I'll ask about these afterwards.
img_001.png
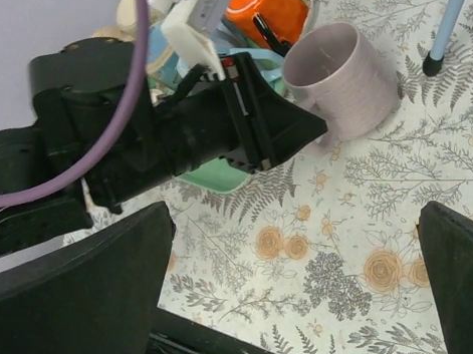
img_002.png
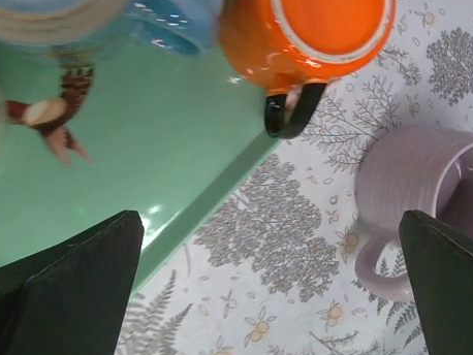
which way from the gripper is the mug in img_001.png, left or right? right
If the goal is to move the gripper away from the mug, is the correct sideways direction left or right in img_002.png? left
